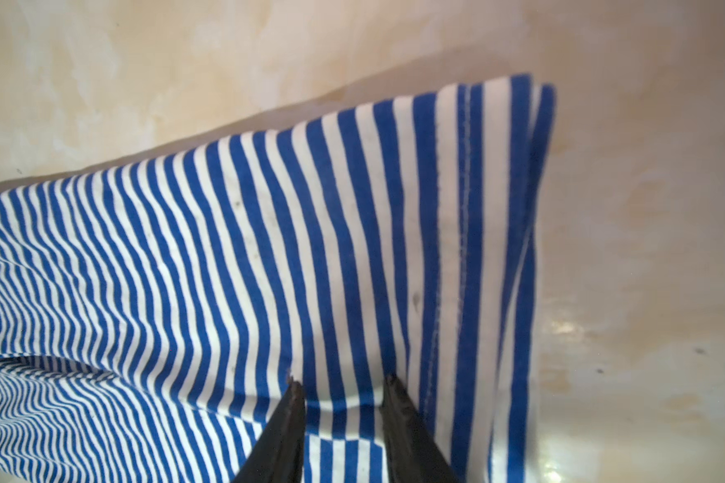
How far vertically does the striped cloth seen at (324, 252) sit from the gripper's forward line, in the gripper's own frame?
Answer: 4.4 centimeters up
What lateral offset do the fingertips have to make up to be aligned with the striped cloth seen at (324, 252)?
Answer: 0.8 centimeters left
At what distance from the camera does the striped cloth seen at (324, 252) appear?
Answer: 9.1 centimeters
